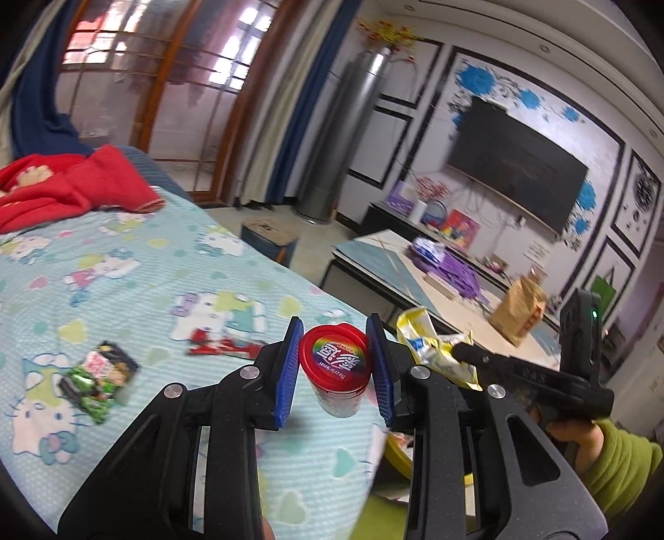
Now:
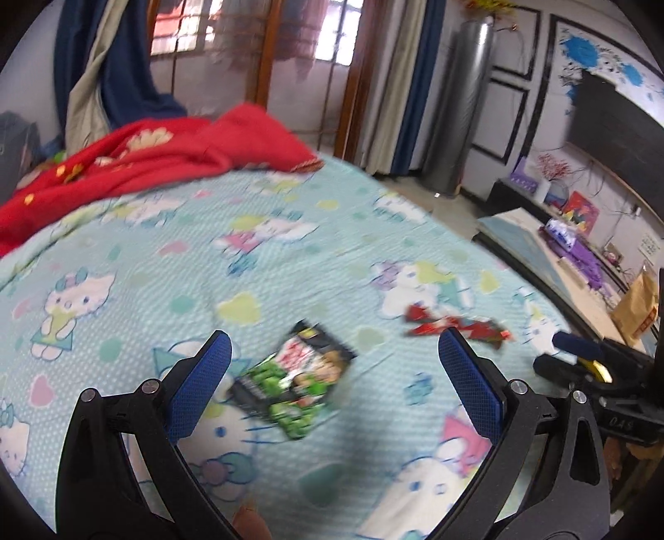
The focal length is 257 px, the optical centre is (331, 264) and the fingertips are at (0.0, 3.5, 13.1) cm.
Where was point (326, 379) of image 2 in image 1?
[115, 382]
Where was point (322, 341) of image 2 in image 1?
[115, 355]
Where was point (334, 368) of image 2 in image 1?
[121, 375]
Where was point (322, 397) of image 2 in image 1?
[112, 394]
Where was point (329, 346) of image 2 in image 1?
[120, 359]
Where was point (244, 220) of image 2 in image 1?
[89, 259]
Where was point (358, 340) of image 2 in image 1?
[148, 357]
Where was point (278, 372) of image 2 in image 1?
[86, 374]
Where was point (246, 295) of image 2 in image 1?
[79, 321]
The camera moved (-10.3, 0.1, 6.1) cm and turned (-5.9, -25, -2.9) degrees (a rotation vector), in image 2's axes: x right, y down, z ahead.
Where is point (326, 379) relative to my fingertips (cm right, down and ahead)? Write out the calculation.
In image 1: (115, 382)
Lens distortion: too large to triangulate
Estimated depth ≈ 14.8 cm
Right of the camera ≈ -0.4 cm
Down from the camera ≈ 7.1 cm
Offset = (right, down, depth) - fingertips = (-0.4, 7.1, 14.8) - (0.0, 3.5, 13.1) = (-0.4, 3.6, 1.7) cm
Between the fingers? no
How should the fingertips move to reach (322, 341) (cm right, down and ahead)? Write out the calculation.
In image 1: (115, 355)
Lens distortion: too large to triangulate
Estimated depth ≈ 16.5 cm
Right of the camera ≈ -0.6 cm
Down from the camera ≈ 5.1 cm
Offset = (right, down, depth) - fingertips = (-0.6, 5.1, 16.5) - (0.0, 3.5, 13.1) = (-0.6, 1.6, 3.4) cm
Between the fingers? no
